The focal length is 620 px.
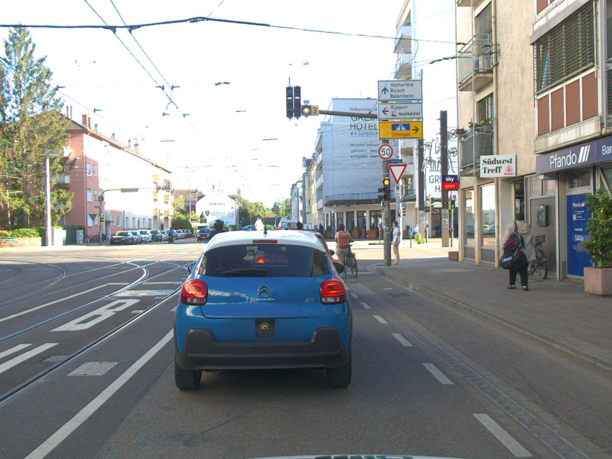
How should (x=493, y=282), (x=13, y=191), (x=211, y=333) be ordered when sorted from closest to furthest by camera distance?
1. (x=211, y=333)
2. (x=493, y=282)
3. (x=13, y=191)

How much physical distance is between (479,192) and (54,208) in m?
51.0

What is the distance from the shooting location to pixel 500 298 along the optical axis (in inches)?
466

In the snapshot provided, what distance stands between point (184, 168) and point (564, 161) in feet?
102

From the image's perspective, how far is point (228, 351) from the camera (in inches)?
215

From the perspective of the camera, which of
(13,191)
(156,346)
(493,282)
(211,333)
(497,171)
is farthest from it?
(13,191)

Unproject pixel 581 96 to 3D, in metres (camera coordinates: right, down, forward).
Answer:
(5.61, -2.58, 12.32)

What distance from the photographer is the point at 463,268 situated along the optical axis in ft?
63.1

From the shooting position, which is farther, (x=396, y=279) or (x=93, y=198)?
(x=93, y=198)

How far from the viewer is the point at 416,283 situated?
15.4m

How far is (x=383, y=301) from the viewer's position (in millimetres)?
13439

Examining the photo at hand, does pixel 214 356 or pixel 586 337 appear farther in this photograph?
pixel 586 337

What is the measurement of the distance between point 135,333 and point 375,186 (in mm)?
66223

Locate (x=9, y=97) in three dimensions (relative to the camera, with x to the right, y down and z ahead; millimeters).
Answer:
(-28877, -12289, 61405)

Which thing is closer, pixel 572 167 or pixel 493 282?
pixel 572 167

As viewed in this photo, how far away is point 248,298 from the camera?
558cm

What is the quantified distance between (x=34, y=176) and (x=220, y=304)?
6066 cm

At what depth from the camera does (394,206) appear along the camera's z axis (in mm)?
67928

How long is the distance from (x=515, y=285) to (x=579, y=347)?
626 centimetres

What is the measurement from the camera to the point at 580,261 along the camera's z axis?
13.9m

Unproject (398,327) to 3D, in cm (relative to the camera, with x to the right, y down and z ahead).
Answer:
(147, 148, 972)

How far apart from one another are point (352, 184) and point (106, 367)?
67.9m

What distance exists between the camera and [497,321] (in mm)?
9592
